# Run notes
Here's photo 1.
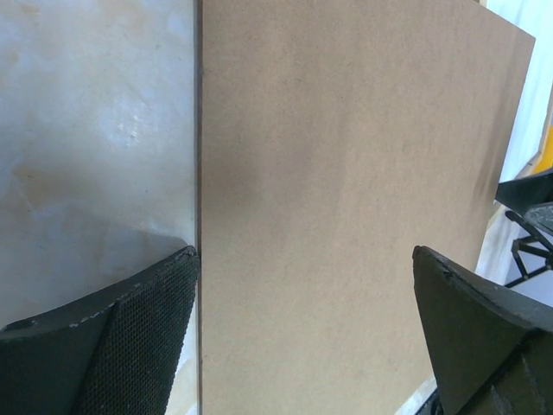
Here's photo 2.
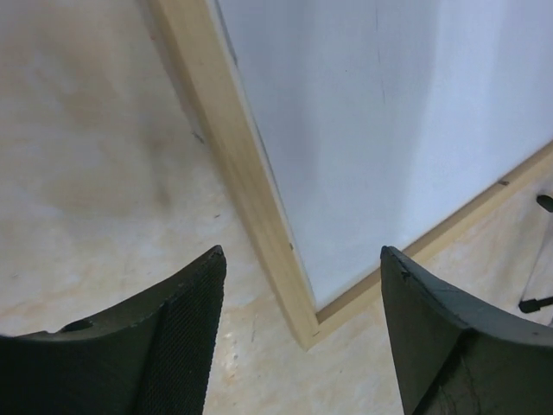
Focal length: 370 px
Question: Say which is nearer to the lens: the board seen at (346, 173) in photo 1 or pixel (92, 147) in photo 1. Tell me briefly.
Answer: Pixel (92, 147) in photo 1 is closer to the camera.

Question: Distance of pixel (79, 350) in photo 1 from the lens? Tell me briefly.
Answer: About 0.075 metres from the camera.

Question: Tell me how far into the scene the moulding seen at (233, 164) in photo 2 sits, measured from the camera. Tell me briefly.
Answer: About 0.169 metres.

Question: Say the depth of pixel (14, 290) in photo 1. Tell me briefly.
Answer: It's roughly 0.114 metres from the lens.

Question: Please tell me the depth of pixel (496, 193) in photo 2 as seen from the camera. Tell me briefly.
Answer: I'd say 0.295 metres.

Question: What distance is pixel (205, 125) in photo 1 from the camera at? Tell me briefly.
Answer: 0.142 metres, roughly.

